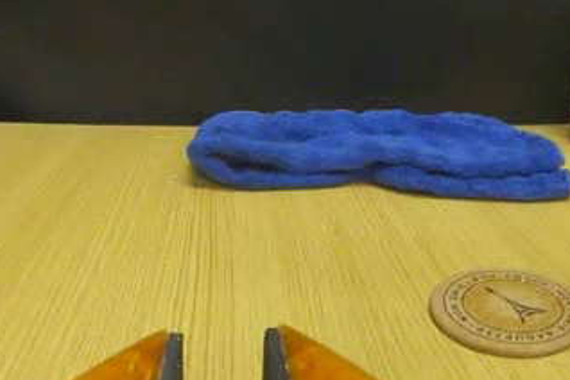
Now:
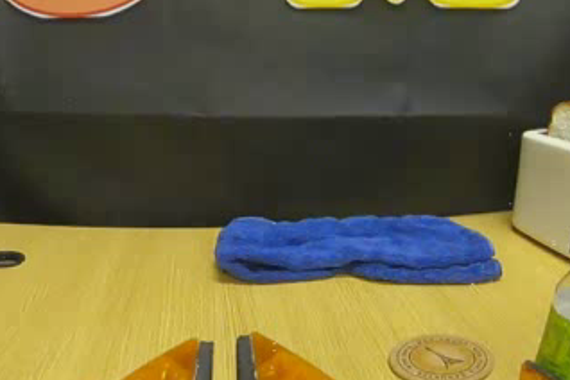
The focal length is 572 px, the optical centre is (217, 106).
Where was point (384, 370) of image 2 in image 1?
[424, 322]
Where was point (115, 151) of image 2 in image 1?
[79, 30]
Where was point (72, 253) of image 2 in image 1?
[13, 149]
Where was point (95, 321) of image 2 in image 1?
[7, 230]
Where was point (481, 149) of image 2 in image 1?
[533, 46]
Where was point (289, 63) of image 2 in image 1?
out of view
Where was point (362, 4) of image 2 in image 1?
out of view
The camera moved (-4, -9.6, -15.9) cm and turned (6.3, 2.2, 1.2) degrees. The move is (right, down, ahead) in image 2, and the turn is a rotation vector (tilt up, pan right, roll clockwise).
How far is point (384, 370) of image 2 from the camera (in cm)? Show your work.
Same point in image 1: (424, 322)
Lens distortion: too large to triangulate
Depth ≈ 41.2 cm
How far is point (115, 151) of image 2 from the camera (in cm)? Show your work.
Same point in image 1: (79, 30)
Lens distortion: too large to triangulate
Depth ≈ 79.4 cm
